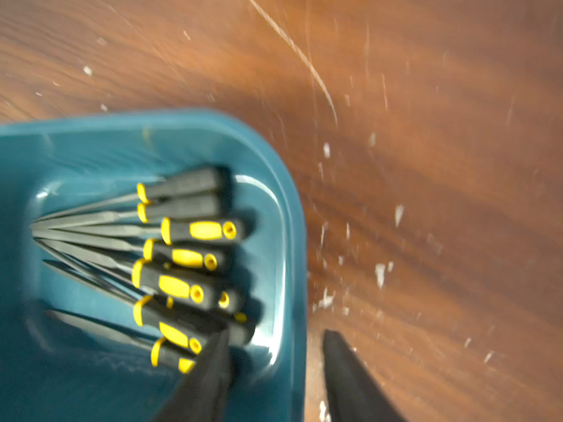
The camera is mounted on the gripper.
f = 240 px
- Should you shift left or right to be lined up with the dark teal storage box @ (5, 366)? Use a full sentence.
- To bring the tool in line with the dark teal storage box, nudge it left.
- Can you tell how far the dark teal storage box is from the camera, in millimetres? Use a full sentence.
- The distance from the camera to the dark teal storage box is 165 mm.
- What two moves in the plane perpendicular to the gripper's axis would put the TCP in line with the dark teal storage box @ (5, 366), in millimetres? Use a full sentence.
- To center the dark teal storage box @ (5, 366) on the tool axis, the gripper moves 186 mm left and 76 mm down.
